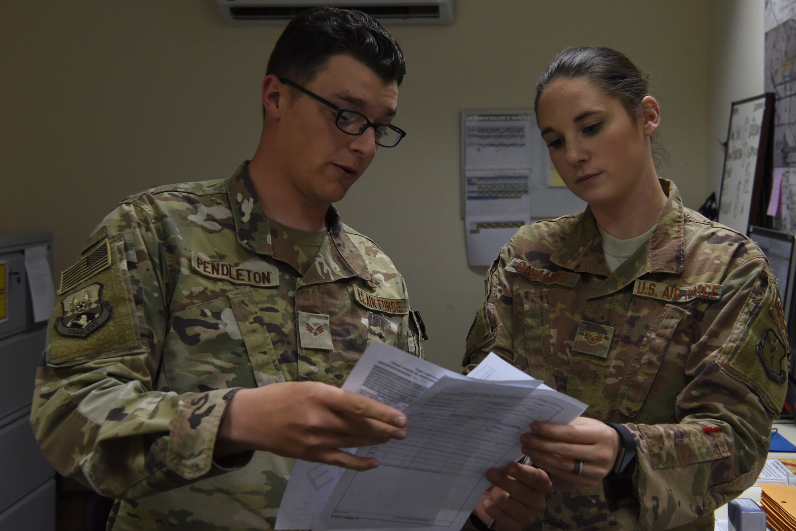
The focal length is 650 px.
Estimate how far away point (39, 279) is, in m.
2.609
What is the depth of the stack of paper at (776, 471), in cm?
159.4
